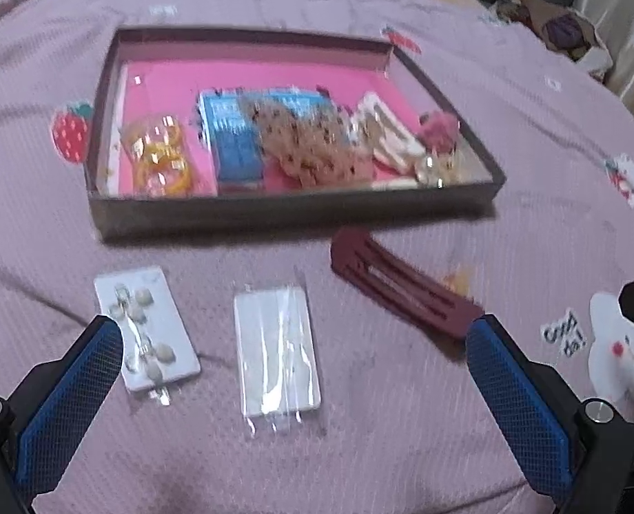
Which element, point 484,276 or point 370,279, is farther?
point 484,276

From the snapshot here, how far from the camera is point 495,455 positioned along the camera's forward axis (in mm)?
221

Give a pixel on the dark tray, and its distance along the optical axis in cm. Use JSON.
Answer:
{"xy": [293, 208], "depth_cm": 25.8}

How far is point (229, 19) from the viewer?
16.99 inches

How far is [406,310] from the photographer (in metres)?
0.259

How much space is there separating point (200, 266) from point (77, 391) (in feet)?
0.541

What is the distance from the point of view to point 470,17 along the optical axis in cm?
67.3

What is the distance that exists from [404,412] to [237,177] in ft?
0.589

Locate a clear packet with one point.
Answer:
(279,353)

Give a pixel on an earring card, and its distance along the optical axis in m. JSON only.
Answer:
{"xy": [148, 329], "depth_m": 0.202}

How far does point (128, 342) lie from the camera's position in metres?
0.193

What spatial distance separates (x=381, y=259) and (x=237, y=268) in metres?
0.090

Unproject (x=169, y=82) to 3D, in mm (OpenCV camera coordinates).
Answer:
(-133, -157, 345)

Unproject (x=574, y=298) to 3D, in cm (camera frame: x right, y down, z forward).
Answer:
(21.5, 4.1, 30.8)

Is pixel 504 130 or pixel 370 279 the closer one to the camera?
pixel 370 279

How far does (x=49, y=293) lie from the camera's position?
20.3 cm

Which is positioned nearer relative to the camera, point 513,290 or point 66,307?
point 66,307

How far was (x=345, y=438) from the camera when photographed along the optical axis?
20.8 cm

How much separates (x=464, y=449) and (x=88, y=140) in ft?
0.961

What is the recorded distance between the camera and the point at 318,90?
0.389m
